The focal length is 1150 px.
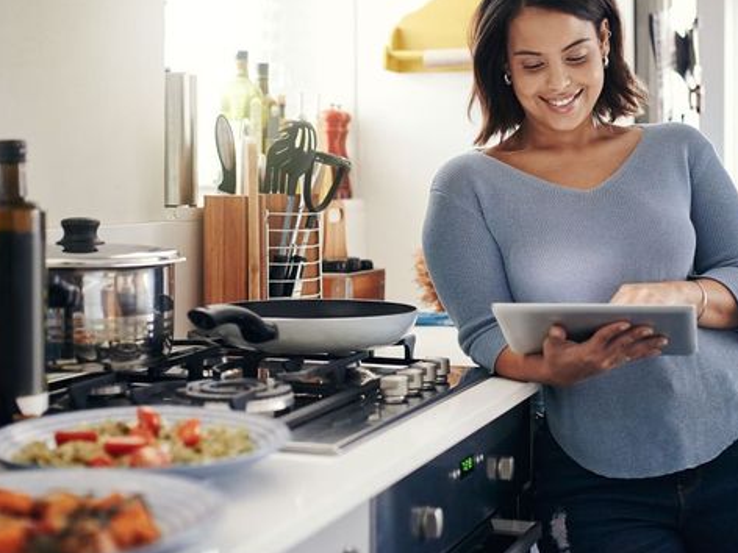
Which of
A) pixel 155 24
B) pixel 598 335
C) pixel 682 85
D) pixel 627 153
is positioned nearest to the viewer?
pixel 598 335

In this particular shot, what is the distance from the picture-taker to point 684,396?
1591 mm

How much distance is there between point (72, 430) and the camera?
3.71 feet

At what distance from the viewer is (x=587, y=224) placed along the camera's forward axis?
166 cm

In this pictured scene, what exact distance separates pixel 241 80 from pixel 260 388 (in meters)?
1.32

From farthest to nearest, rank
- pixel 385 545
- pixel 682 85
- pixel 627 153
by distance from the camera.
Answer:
pixel 682 85
pixel 627 153
pixel 385 545

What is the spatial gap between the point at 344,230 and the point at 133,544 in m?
2.26

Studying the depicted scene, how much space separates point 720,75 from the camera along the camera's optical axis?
13.6 feet

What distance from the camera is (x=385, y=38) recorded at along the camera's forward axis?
10.7ft

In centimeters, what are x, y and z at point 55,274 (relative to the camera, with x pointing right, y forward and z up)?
(-40, 145, 0)

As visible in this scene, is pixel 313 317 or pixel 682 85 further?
pixel 682 85

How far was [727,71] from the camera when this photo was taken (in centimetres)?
420

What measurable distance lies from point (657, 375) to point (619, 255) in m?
0.18

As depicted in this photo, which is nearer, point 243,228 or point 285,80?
point 243,228

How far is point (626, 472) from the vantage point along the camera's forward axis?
1.58 metres

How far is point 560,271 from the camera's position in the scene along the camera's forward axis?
1658 millimetres

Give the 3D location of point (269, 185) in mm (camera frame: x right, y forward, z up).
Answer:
(-208, 2409, 191)

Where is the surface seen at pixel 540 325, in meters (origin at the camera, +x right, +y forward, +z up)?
(0.22, 1.49, -0.06)

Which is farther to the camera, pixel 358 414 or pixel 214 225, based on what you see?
pixel 214 225

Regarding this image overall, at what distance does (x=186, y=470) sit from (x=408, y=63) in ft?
7.66

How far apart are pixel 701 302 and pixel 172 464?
87 centimetres

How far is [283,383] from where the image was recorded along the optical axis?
1.46m

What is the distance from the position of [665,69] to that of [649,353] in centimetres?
164
